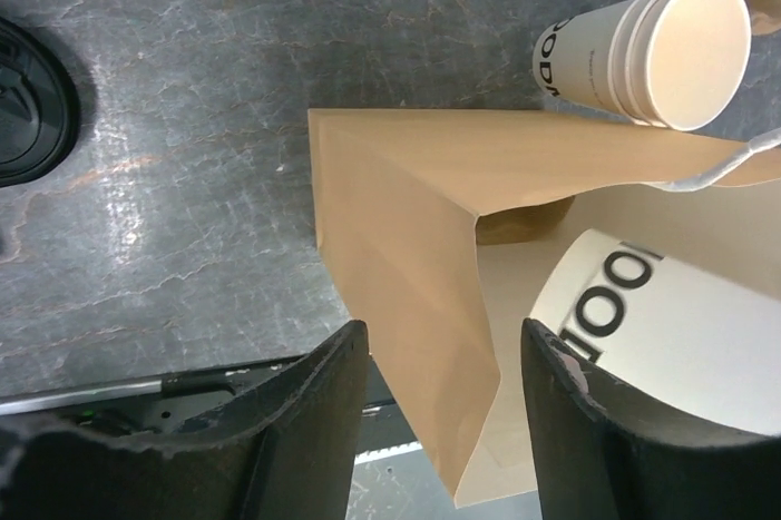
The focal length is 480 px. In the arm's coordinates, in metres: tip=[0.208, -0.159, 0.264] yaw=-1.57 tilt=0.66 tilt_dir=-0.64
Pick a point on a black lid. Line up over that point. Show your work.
Black lid: at (22, 94)
Where the gripper would land: (302, 185)
Gap right in the image: about -0.147 m
Gap up in the image: about 0.068 m
Image right, in the arm's axes = (cos(yaw), sin(yaw)) = (cos(-1.57), sin(-1.57)) = (0.001, -1.000)
Image up, in the arm's axes = (-sin(yaw), cos(yaw)) = (1.000, 0.001)
Move = gap right * image right + gap up * image up = -0.147 * (0.001, -1.000) + 0.068 * (1.000, 0.001) = (0.068, 0.147) m
Target = tip + move = (0.208, -0.159) + (0.068, 0.147) = (0.276, -0.012) m
Distance to move = sqrt(0.068^2 + 0.147^2) = 0.162 m
Lined up to begin with (within 0.02 m)? 0.162 >= 0.02, so no
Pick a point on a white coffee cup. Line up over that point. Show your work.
White coffee cup: at (758, 366)
Where the gripper would land: (302, 185)
Gap right in the image: about 0.094 m
Gap up in the image: about -0.016 m
Image right, in the arm's axes = (cos(yaw), sin(yaw)) = (cos(-1.57), sin(-1.57)) = (0.001, -1.000)
Image up, in the arm's axes = (-sin(yaw), cos(yaw)) = (1.000, 0.001)
Move = gap right * image right + gap up * image up = 0.094 * (0.001, -1.000) + (-0.016) * (1.000, 0.001) = (-0.016, -0.094) m
Target = tip + move = (0.208, -0.159) + (-0.016, -0.094) = (0.192, -0.253) m
Distance to move = sqrt((-0.016)^2 + (-0.094)^2) = 0.095 m
Lined up to begin with (within 0.02 m)? 0.095 >= 0.02, so no
